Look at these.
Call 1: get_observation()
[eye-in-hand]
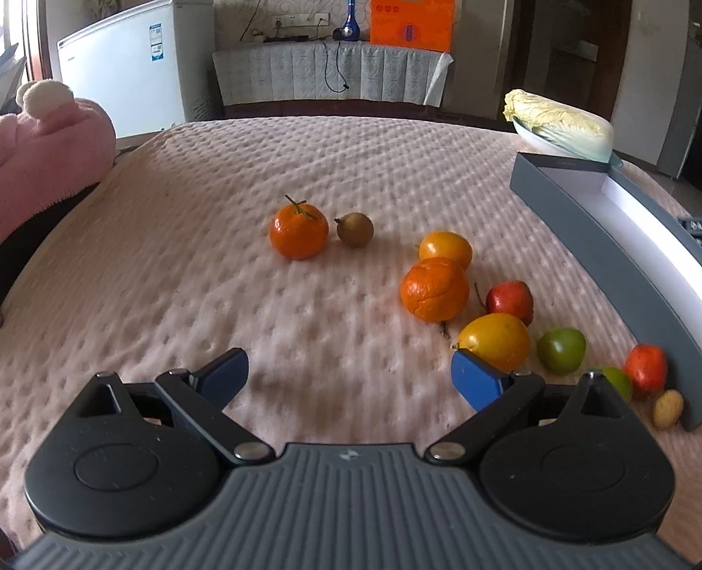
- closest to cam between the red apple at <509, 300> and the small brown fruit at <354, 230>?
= red apple
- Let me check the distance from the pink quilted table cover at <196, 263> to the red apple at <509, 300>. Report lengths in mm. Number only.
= 205
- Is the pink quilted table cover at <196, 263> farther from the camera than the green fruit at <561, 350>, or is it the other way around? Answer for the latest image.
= pink quilted table cover
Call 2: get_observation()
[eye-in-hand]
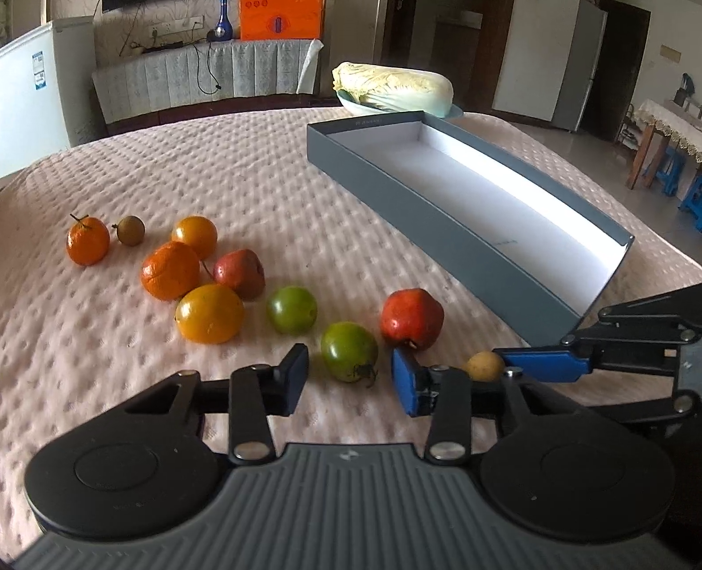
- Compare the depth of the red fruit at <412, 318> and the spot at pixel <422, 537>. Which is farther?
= red fruit at <412, 318>
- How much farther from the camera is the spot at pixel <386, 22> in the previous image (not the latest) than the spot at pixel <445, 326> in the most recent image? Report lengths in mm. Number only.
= 1031
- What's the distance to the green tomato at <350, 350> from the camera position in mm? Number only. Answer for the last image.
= 154
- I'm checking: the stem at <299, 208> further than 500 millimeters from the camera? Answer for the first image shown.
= No
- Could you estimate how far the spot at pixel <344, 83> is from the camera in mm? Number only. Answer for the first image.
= 1448
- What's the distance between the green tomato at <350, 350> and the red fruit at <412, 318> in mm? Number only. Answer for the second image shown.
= 35
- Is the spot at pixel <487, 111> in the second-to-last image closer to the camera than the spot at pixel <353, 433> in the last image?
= No
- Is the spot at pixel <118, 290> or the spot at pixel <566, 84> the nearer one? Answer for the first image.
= spot at pixel <118, 290>
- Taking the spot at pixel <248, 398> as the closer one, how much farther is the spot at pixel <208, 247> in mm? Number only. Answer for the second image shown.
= 127
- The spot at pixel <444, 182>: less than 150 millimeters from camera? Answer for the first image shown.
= No
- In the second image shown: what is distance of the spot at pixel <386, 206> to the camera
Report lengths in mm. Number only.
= 257
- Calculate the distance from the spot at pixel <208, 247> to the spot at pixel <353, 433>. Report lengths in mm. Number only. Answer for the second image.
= 153
